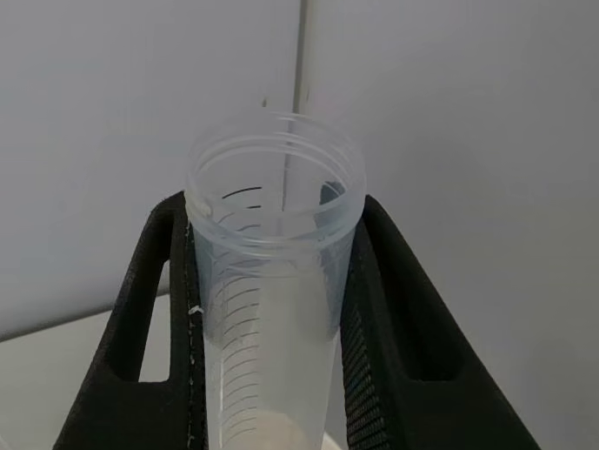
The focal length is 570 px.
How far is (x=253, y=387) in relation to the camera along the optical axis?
164mm

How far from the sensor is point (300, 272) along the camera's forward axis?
0.144m

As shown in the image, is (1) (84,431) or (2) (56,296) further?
(2) (56,296)

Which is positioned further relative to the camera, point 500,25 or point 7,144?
point 7,144

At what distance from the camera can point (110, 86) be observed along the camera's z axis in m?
0.269

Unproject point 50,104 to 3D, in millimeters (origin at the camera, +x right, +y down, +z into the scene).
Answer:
(-120, -58, 260)

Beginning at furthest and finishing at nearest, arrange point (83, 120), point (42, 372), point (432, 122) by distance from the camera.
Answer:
1. point (42, 372)
2. point (83, 120)
3. point (432, 122)

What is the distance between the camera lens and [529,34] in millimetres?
173

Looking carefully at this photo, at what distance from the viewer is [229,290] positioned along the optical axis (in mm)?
146

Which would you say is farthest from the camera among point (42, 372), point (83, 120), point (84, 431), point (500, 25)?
point (42, 372)

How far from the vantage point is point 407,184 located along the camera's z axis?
251 millimetres

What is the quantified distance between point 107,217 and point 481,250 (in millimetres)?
208

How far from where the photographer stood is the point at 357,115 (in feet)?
0.897

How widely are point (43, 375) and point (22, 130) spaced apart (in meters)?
0.150

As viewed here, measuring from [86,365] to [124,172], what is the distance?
0.120m

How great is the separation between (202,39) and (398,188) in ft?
0.392

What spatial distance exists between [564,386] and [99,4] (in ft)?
0.767

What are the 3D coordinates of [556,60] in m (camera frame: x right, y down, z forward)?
(0.070, -0.045, 0.168)

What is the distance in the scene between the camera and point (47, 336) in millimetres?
340

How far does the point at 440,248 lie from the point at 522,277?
4.3 centimetres

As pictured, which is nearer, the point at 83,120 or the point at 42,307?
the point at 83,120

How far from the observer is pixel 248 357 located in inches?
6.21

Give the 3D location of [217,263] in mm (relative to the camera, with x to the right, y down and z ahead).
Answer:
(-21, 10, 143)
